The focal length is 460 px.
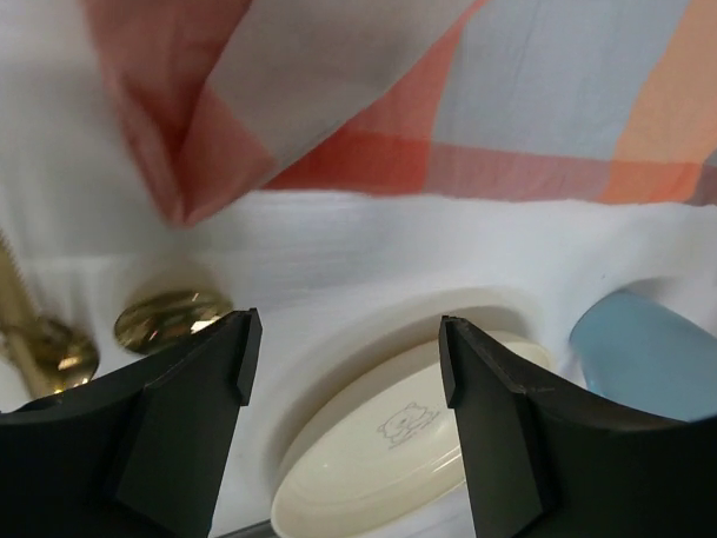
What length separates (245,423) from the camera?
232mm

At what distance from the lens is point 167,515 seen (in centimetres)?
9.1

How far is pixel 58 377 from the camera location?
15.6 centimetres

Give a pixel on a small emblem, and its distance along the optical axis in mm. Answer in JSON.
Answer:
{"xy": [400, 430], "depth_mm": 308}

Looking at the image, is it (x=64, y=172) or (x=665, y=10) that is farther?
(x=665, y=10)

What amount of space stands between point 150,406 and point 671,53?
0.225 m

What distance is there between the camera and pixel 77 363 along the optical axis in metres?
0.157

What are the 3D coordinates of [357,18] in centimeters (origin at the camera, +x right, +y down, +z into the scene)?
(0.0, -6.8, 12.5)

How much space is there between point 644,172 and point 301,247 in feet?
0.601

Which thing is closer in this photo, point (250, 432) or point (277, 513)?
point (250, 432)

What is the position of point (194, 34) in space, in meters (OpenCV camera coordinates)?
(-0.040, -0.057, 0.112)

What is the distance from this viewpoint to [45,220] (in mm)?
128

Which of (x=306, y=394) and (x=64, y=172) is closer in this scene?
(x=64, y=172)

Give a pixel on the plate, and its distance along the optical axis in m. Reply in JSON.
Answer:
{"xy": [354, 487], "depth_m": 0.329}

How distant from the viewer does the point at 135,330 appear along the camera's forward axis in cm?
15.4

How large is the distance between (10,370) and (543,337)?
298 millimetres

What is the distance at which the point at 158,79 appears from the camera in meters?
0.115

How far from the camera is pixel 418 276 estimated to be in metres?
0.217

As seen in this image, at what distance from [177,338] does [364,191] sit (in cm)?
8.3
